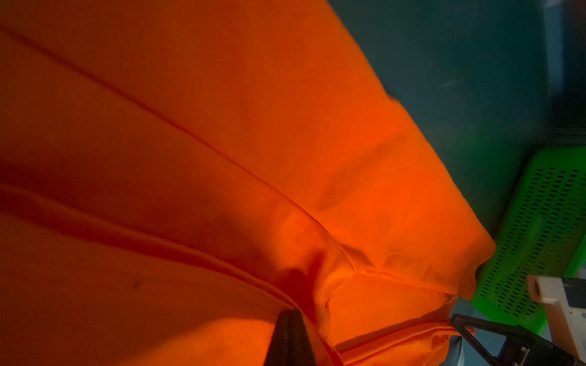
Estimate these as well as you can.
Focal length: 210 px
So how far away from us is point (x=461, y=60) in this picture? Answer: About 156 mm
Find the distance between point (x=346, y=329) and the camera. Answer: About 164 mm
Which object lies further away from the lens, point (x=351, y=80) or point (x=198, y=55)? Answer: Point (x=351, y=80)
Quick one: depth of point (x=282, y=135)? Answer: About 84 mm
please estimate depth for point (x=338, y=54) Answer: About 84 mm
